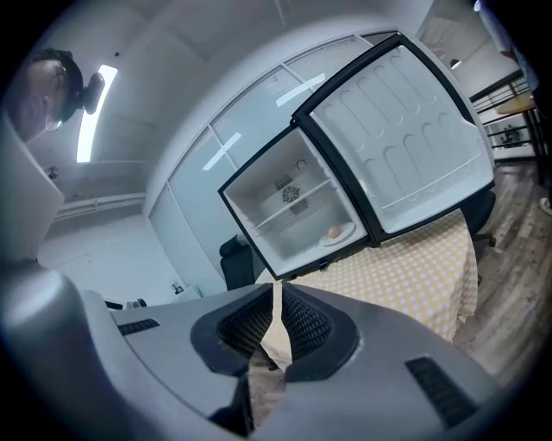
Which has the larger depth value, the plate or the spot at pixel (210,109)?
spot at pixel (210,109)
